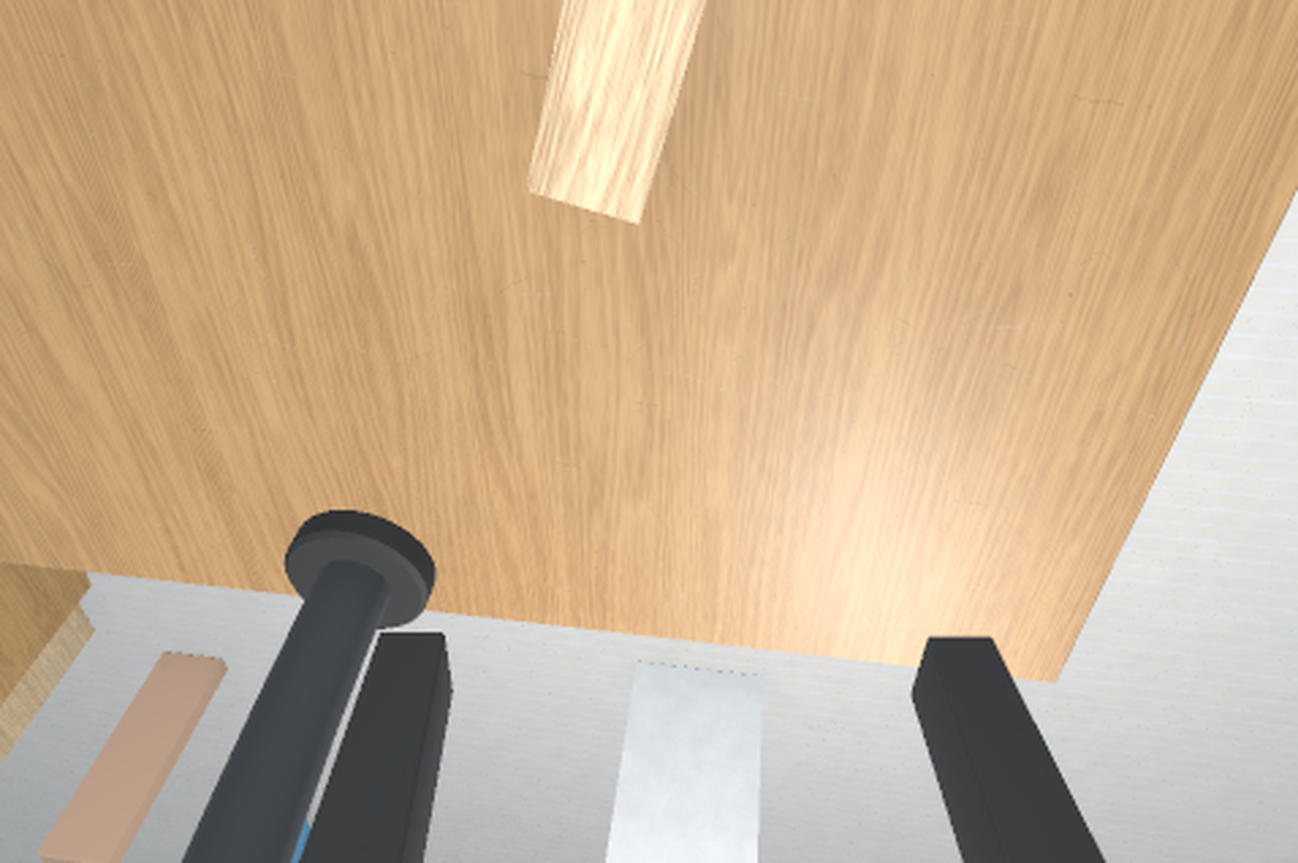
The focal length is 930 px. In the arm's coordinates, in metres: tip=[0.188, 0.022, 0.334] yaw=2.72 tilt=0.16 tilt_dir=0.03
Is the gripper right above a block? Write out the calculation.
Block: at (623, 44)
Going straight down, the gripper lands at: (754, 9)
Gap right in the picture: about -0.044 m
Gap up in the picture: about -0.004 m
Picture right, in the arm's axes = (cos(yaw), sin(yaw)) = (cos(2.72), sin(2.72)) = (-0.912, 0.409)
Picture up, in the arm's axes = (-sin(yaw), cos(yaw)) = (-0.409, -0.912)
Move = gap right * picture right + gap up * picture up = -0.044 * (-0.912, 0.409) + (-0.004) * (-0.409, -0.912) = (0.042, -0.014) m
Target = tip + move = (0.188, 0.022) + (0.042, -0.014) = (0.230, 0.008) m
Length of the move = sqrt(0.042^2 + (-0.014)^2) = 0.044 m
Lined up (within 0.02 m)? 0.044 >= 0.02, so no
